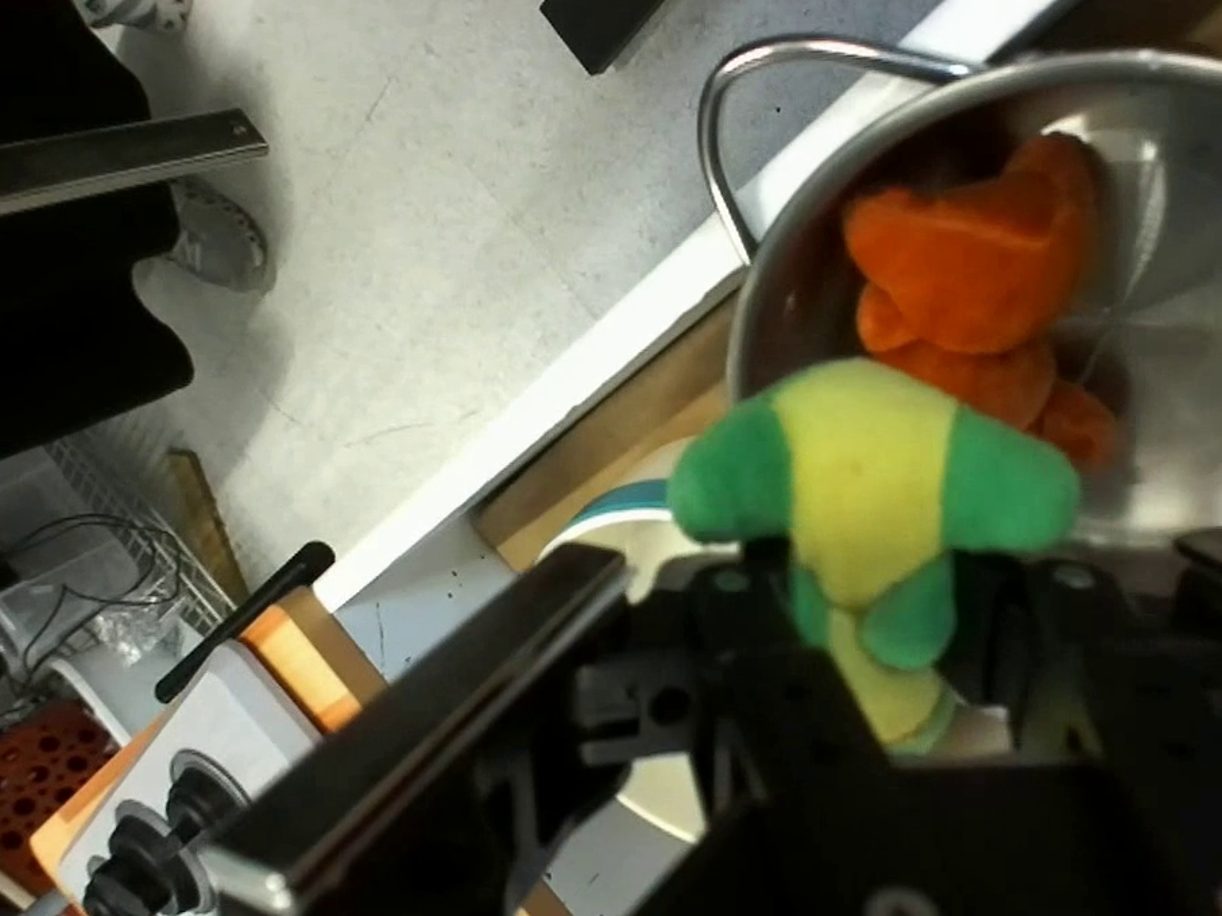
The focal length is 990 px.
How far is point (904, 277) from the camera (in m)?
0.19
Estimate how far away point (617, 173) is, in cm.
89.1
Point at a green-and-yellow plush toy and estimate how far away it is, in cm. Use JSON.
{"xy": [847, 466], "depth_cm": 13.9}
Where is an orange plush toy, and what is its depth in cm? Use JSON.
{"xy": [973, 252], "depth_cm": 18.4}
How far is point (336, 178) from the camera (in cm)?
106.4
